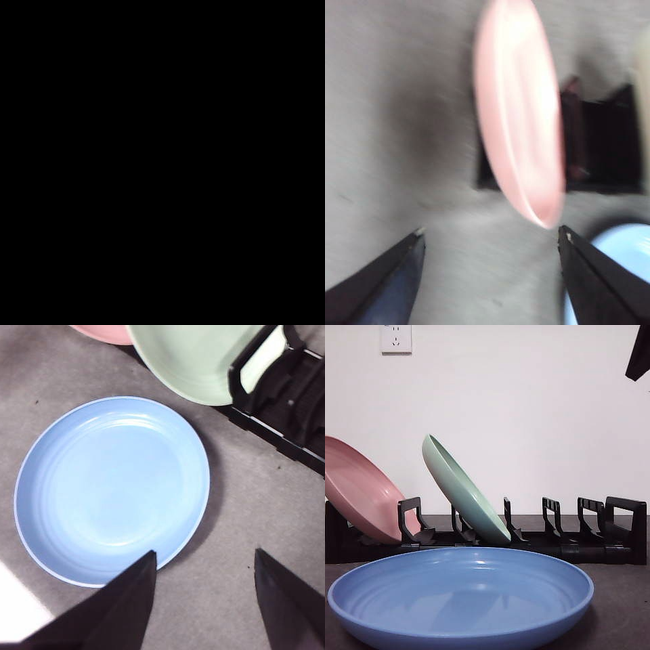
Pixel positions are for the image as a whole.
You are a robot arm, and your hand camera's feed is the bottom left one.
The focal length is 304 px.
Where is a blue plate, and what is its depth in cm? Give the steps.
Pixel: (110, 488)
Opposite edges: (15, 519), (207, 459)
Span in the image = sqrt((207 - 15)^2 + (519 - 459)^2) = 201 px
Real span: about 19.5 cm
Depth = focal length * real span / span in the image = 304 * 19.5 / 201 = 29.5 cm
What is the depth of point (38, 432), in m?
0.363
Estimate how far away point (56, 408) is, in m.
0.371
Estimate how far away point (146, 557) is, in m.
0.112
